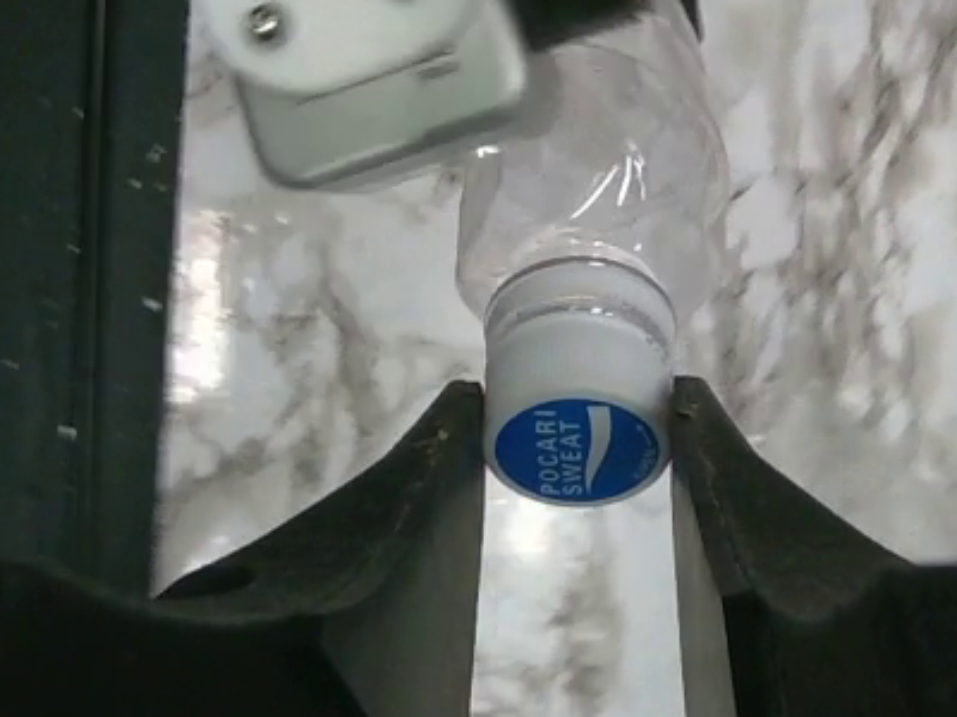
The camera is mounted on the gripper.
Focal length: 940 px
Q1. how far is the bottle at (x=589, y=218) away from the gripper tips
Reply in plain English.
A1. It measures 1.2 inches.

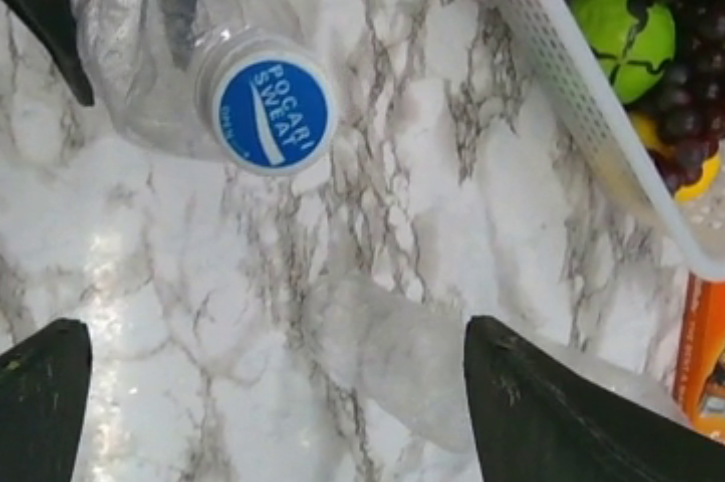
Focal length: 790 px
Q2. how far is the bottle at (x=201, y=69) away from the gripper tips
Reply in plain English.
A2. It measures 3.1 inches.

